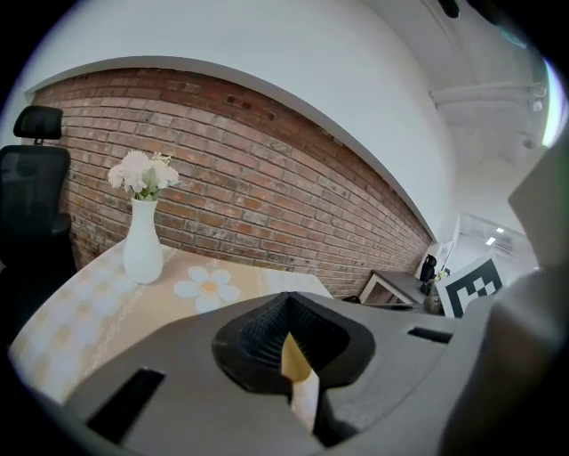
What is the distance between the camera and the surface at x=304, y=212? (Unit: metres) 0.706m.
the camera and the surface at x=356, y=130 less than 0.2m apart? No.
